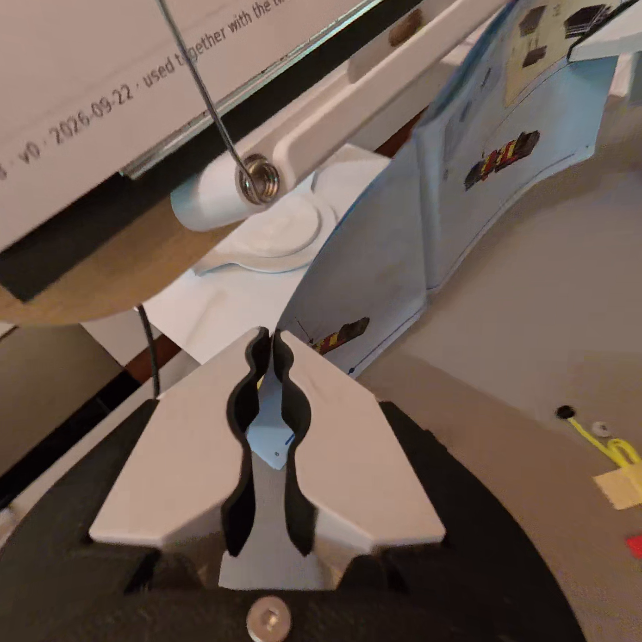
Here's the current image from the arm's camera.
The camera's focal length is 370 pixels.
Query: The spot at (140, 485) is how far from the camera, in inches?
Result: 2.6 in
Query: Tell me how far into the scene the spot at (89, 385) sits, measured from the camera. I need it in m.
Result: 0.219 m
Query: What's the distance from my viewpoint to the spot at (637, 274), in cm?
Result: 25.8 cm
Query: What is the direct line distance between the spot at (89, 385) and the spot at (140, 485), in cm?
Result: 19.2 cm
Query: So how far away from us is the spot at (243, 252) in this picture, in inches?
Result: 10.5 in
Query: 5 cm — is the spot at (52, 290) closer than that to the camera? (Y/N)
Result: N
